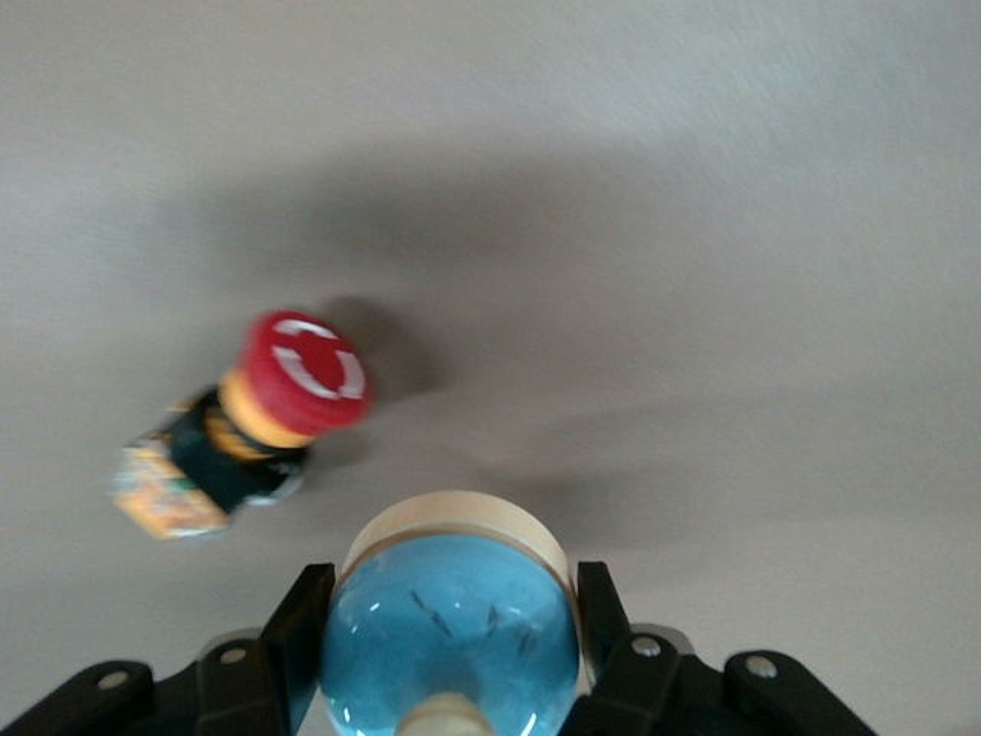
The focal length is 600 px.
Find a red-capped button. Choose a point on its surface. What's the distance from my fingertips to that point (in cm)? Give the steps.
Where the fingertips would meet: pixel (455, 586), depth ≈ 16.4 cm
Red-capped button: pixel (255, 420), depth ≈ 16.2 cm
Ahead = object depth − fingertip depth = 16.2 − 16.4 = -0.2 cm
Right of the fingertips ≈ -5.5 cm
Down from the fingertips ≈ -4.6 cm
Distance = √(ahead² + right² + down²) = √((-0.2)² + (-5.5)² + (-4.6)²) = 7.2 cm
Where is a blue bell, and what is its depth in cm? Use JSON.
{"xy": [448, 627], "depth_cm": 11.4}
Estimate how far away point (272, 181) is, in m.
0.17
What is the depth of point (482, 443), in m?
0.19
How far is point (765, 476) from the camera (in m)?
0.18
